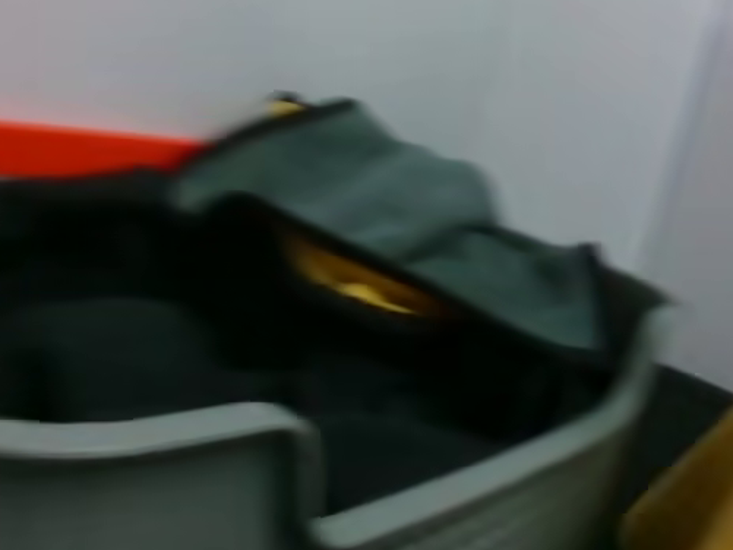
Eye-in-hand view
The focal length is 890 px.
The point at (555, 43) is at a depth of 689mm.
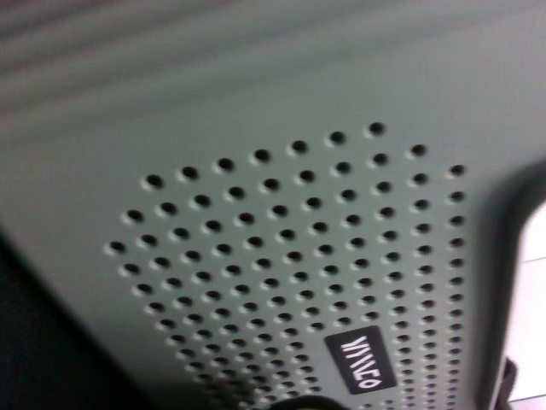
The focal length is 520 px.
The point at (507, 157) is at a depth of 141mm.
